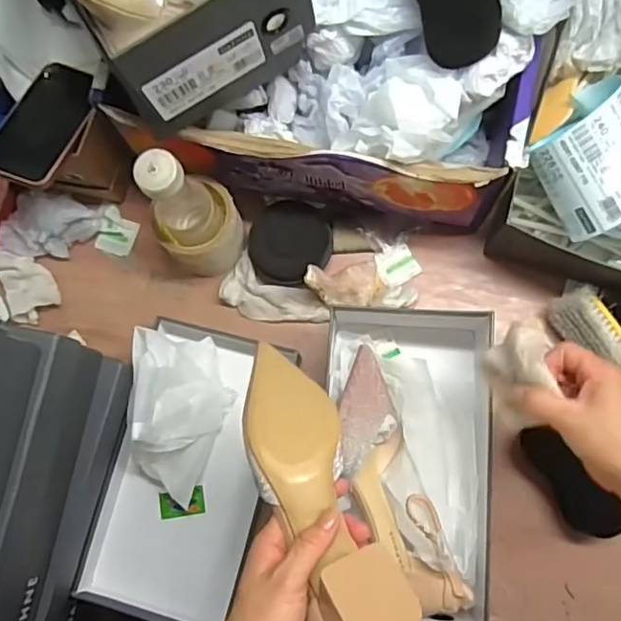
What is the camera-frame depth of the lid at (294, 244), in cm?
63.0
